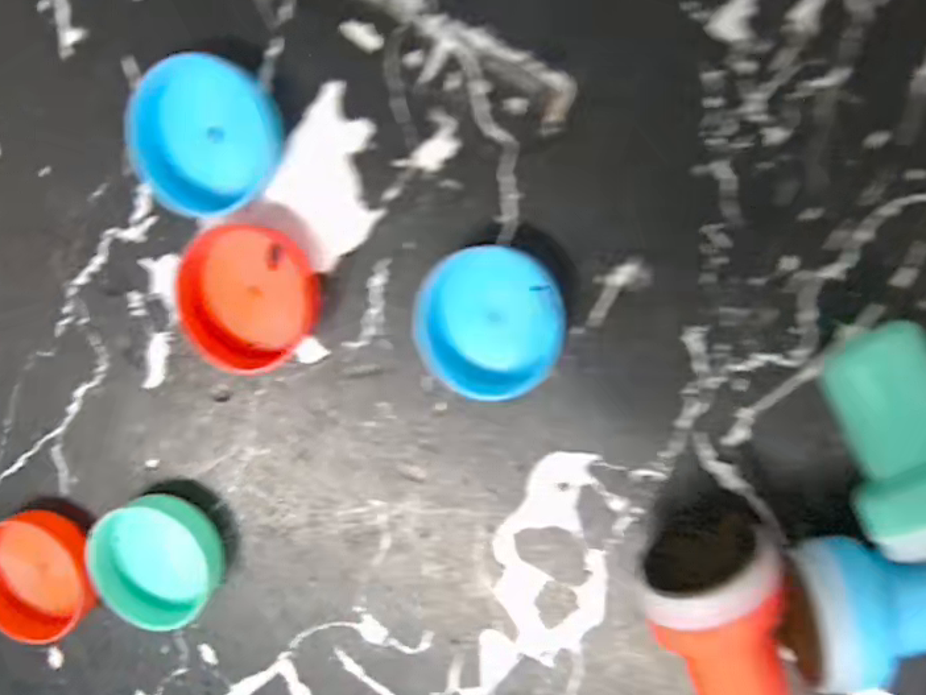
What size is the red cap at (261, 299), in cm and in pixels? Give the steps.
Real size ≈ 2.8 cm
Edge pixels: (175, 292), (318, 305)
Apparent size = √((318 − 175)² + (305 − 292)²) = 144 px
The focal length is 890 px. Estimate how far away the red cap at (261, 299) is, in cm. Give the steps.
Depth = focal length × real size / apparent size = 890 × 2.8 / 144 = 17.3 cm
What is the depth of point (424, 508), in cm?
18.2
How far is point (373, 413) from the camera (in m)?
0.18
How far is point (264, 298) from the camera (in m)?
0.17
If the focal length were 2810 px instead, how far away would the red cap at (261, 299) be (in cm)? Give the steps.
Depth = focal length × real size / apparent size = 2810 × 2.8 / 144 = 54.6 cm
